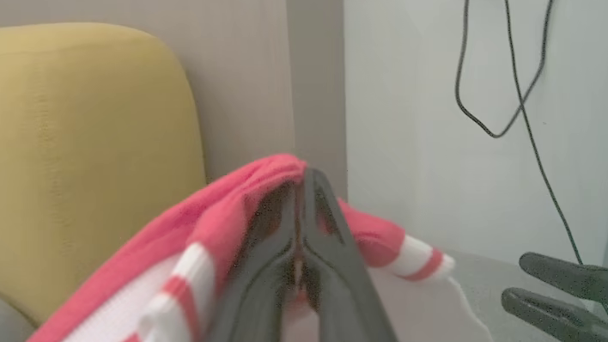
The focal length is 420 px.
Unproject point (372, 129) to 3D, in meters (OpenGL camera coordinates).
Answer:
(0.147, 0.090, -0.902)

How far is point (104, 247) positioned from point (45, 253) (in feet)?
0.24

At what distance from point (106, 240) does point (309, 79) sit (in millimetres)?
409

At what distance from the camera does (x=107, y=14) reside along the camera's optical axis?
77.9 centimetres

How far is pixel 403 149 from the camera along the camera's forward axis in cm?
88.9

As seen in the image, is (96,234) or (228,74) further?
(228,74)

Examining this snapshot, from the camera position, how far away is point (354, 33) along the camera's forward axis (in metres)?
0.84

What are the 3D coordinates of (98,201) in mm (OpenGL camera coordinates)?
(-279, -41, -564)

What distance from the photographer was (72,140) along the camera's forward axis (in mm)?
527

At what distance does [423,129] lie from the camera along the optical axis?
85.8 centimetres

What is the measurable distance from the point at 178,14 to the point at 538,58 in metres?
0.64

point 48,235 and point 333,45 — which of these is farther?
point 333,45

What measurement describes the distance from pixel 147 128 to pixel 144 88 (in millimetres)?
59

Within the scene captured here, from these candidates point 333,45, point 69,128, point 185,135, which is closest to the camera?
point 69,128

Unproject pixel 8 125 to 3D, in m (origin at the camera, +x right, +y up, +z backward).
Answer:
(-0.367, 0.056, -0.503)

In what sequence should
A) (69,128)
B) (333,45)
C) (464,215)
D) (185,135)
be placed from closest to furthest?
1. (69,128)
2. (185,135)
3. (333,45)
4. (464,215)

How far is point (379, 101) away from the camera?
876 millimetres

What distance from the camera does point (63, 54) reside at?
20.70 inches

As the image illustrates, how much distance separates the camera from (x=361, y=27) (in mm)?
836

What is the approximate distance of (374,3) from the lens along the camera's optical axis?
0.81 metres

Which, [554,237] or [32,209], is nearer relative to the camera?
[32,209]

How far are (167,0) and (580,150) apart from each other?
788mm

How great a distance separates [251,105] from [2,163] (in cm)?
36.7
